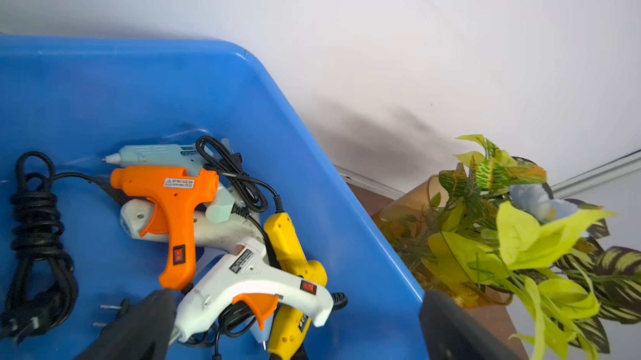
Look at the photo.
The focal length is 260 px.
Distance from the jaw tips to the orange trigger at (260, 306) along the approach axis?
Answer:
approx. 7.5 centimeters
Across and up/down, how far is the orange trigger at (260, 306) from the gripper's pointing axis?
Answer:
left 2.6 centimeters, then down 11.9 centimeters
